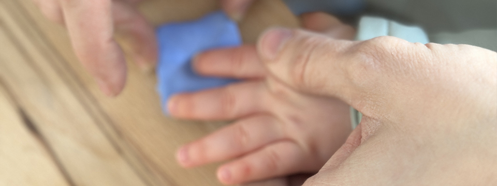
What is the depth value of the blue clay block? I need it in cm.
23.1
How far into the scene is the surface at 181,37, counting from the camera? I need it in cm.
22.9
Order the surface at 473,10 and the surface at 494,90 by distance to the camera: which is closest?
surface at 494,90
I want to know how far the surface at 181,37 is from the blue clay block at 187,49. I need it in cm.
0.7
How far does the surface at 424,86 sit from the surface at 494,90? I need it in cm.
1.9
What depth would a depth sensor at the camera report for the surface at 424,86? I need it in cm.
12.6
